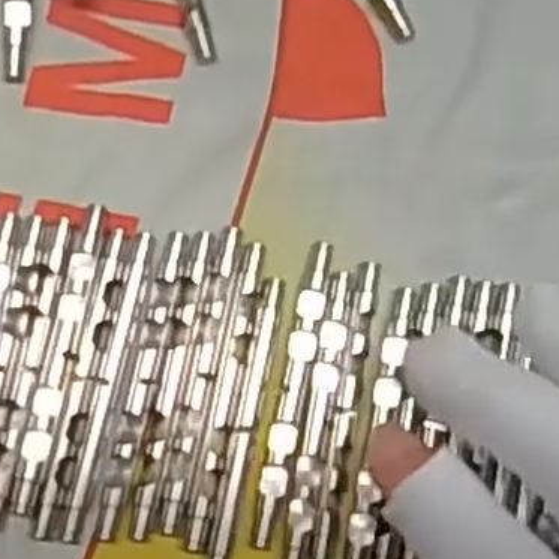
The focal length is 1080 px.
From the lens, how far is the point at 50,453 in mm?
228

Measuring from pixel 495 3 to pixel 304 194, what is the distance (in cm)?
6.5

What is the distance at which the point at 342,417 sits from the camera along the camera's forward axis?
0.242 meters

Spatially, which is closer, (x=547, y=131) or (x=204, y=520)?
(x=204, y=520)

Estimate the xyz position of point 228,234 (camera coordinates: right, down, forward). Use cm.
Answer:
(-1.2, -1.0, 24.5)

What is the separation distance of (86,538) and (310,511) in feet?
0.161

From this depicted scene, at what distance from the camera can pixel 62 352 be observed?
233mm

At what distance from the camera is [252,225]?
9.75 inches

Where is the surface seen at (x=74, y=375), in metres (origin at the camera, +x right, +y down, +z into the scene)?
(-0.045, 0.021, 0.233)

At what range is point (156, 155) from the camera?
247 mm

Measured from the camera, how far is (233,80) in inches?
9.94

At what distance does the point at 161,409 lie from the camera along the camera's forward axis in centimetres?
23.6

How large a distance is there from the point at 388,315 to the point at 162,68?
78mm

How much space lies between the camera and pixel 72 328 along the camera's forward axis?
0.234 metres

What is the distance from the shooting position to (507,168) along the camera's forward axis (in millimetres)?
260

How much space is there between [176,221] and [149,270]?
0.013 metres

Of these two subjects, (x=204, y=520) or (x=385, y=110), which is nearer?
(x=204, y=520)

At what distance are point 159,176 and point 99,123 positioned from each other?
0.061 feet

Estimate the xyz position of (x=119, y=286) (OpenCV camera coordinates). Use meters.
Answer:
(-0.036, 0.002, 0.238)
